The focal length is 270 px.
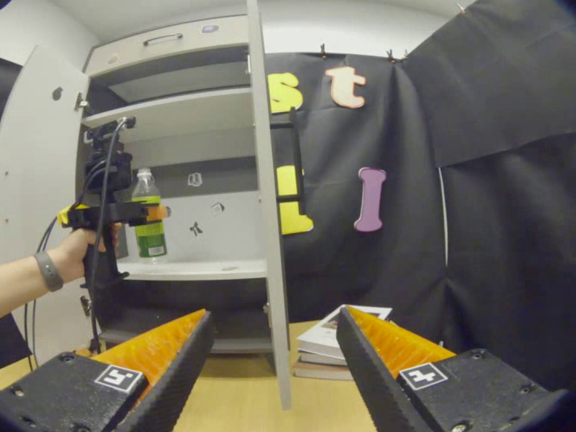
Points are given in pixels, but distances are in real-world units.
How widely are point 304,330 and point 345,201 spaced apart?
61.7 cm

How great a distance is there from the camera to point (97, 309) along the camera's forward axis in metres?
0.51

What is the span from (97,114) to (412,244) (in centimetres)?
132.0

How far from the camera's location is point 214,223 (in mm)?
788

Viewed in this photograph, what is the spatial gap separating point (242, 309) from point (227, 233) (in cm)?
30.0

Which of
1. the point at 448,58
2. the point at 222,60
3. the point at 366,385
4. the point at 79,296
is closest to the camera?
the point at 366,385

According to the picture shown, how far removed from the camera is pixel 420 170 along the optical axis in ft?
3.45

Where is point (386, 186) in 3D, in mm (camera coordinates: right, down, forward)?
(431, -143, 1064)

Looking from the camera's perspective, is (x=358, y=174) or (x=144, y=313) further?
(x=358, y=174)

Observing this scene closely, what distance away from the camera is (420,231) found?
3.464 ft

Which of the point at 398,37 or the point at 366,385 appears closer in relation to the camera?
the point at 366,385

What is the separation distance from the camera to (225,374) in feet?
1.75

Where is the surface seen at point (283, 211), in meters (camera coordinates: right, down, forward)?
(-0.015, -0.020, 1.013)

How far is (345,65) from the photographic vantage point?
1.10 meters

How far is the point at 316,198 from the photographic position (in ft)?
3.38

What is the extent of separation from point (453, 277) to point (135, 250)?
51.97 inches

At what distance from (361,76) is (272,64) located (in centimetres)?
45.0

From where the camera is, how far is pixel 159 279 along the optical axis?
49.5 centimetres

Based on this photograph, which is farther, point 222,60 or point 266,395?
point 222,60

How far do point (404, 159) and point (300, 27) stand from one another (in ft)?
3.57

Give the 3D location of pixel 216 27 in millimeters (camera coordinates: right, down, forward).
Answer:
(-185, -593, 510)

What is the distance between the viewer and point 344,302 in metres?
1.07

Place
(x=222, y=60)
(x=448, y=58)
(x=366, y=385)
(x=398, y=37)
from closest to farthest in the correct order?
(x=366, y=385) < (x=222, y=60) < (x=448, y=58) < (x=398, y=37)
